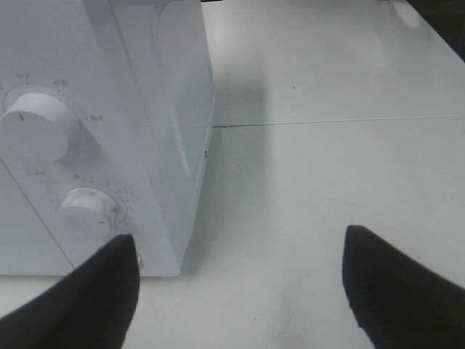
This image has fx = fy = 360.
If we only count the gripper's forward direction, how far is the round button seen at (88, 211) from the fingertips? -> ~110 millimetres
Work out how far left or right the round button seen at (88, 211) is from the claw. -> left 91 millimetres
